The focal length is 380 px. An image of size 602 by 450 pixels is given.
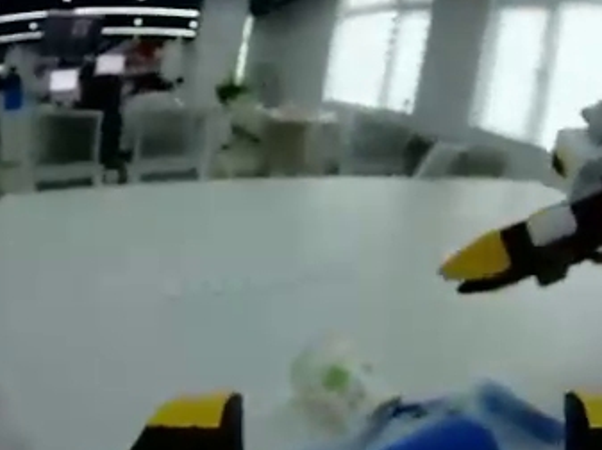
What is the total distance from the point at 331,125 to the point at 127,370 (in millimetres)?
3054

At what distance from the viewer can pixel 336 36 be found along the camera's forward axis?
4.27 meters

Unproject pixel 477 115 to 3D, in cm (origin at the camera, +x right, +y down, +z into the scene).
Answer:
(133.4, -87.8, 263.0)

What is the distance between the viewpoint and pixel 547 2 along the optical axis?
195.8 centimetres

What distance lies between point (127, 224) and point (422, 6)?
341.5 centimetres

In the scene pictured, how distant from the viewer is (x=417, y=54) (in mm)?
3142

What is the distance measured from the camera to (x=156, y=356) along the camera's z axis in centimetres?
37.0

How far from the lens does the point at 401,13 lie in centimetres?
328.5

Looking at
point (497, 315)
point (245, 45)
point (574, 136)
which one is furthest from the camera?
point (245, 45)

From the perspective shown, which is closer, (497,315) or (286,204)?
(497,315)

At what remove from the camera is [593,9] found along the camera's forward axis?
1655 mm

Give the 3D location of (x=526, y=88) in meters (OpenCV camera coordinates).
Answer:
(1.545, -1.013, 2.233)

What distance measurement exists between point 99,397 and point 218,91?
3.56 metres

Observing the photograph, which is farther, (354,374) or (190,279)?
(190,279)

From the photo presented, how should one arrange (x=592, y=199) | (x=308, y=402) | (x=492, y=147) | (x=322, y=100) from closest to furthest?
(x=592, y=199), (x=308, y=402), (x=492, y=147), (x=322, y=100)

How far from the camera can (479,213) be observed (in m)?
1.00

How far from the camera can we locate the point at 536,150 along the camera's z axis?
7.248ft

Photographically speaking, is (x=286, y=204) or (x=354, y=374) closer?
(x=354, y=374)

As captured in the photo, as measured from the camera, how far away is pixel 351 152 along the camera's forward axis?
2.67m

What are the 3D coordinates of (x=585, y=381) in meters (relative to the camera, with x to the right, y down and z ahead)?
(0.326, 0.191, 0.329)

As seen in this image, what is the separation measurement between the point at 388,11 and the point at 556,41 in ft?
6.42

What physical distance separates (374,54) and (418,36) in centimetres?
64.4

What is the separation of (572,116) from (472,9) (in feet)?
4.29
